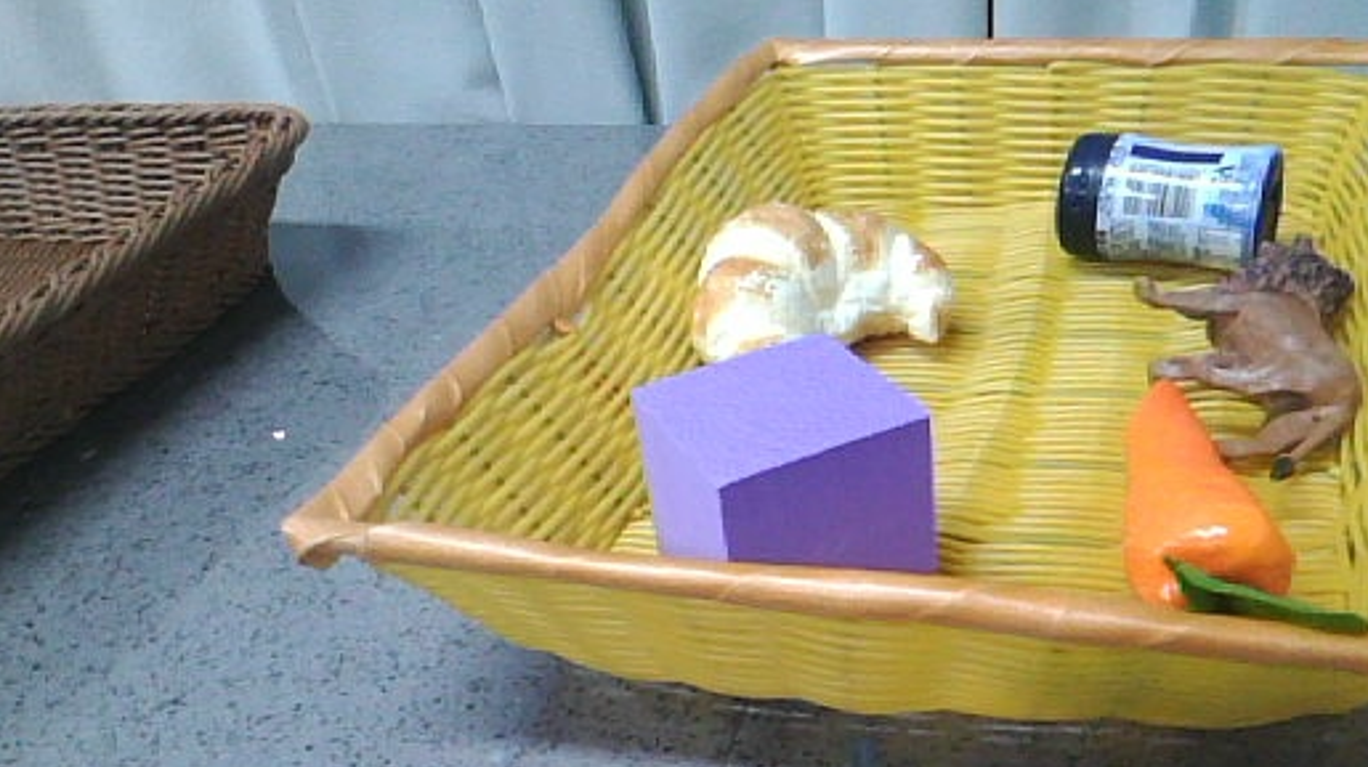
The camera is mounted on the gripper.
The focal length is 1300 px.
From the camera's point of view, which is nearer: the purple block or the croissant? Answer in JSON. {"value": "purple block"}
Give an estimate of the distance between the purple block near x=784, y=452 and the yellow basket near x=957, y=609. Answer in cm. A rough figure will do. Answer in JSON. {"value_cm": 7}
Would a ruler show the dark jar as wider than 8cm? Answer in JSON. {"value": false}
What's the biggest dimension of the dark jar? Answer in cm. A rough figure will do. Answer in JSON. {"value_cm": 8}
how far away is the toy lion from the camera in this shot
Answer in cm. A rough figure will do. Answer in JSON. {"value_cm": 42}
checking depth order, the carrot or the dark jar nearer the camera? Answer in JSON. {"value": "carrot"}
